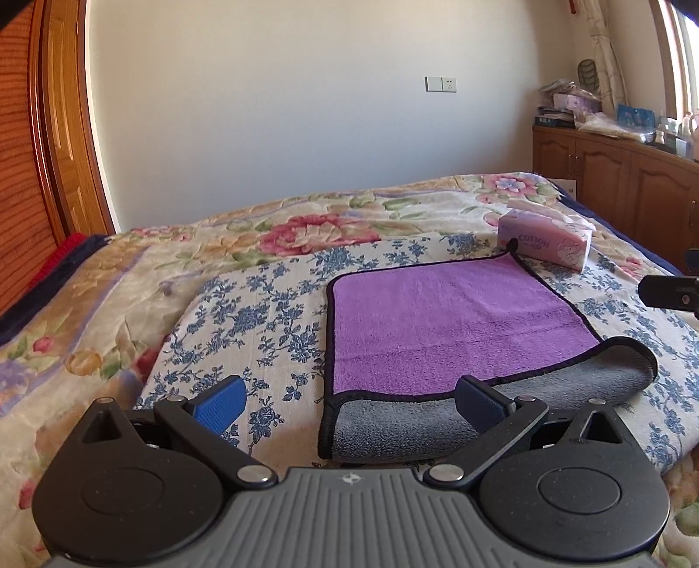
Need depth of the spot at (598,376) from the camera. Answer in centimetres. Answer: Roughly 20.7 centimetres.
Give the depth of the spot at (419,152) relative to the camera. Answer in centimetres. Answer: Roughly 154.1 centimetres.
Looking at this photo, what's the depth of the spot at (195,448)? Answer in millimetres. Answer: Roughly 67 millimetres.
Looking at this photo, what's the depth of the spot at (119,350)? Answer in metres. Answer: Roughly 0.379 metres.
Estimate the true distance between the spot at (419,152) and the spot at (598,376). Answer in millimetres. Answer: Roughly 1584 millimetres.
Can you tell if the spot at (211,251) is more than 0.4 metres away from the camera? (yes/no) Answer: Yes.
